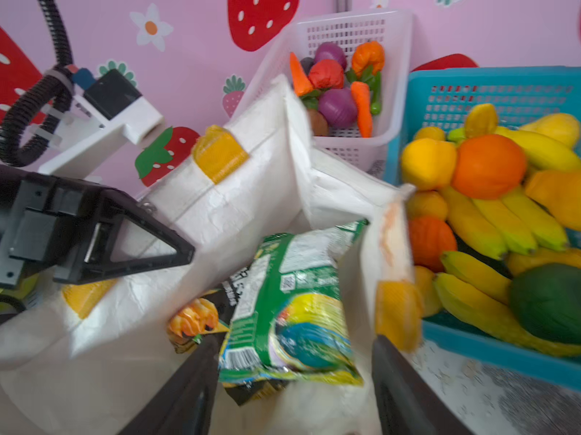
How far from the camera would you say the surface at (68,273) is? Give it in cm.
The surface at (68,273) has a depth from the camera of 16.6 cm.
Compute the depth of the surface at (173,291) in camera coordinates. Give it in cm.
Along the camera's viewing axis, the surface at (173,291) is 22.1 cm out.
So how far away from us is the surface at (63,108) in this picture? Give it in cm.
From the viewpoint of this photo, the surface at (63,108) is 17.1 cm away.
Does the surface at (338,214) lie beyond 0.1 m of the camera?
yes
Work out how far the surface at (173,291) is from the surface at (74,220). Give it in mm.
The vector from the surface at (173,291) to the surface at (74,220) has a length of 91 mm.
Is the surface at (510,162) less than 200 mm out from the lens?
no
